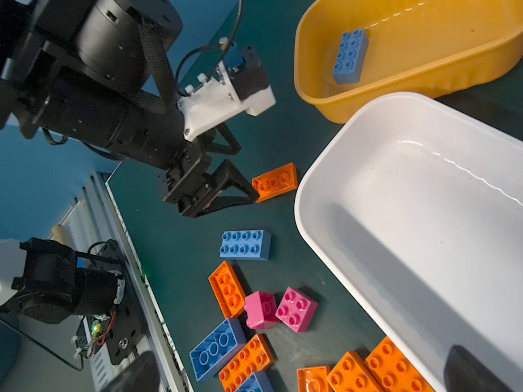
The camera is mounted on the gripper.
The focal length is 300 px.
To reach the yellow plastic tub at (449, 9), which way would the blue brick at (353, 41) need to slide across the image, right or left?
right

Ignoring left and right, is the pink lego at (297, 307) up or down from the blue brick at (353, 41) in the picture?
down

With the pink lego at (297, 307) as reference, answer right or left: where is the yellow plastic tub at (449, 9) in the image?
right

Based on the photo, is the pink lego at (297, 307) too wide to grip with fingers that open to 5.8 centimeters?
no

relative to the pink lego at (297, 307), is the yellow plastic tub at (449, 9) down or up in the photo
up

